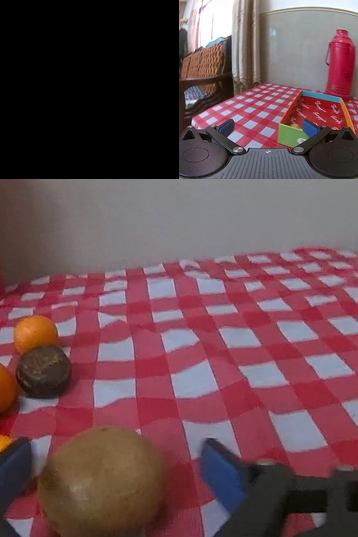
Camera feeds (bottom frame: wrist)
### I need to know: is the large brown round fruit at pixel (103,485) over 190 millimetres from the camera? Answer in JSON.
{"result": false}

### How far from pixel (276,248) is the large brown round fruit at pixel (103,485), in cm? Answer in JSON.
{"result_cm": 54.3}

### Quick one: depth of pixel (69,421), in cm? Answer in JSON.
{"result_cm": 22.9}

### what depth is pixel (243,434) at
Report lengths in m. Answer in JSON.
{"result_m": 0.208}

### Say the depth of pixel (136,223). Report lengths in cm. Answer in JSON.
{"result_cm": 53.8}

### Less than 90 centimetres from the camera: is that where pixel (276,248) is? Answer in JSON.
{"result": true}

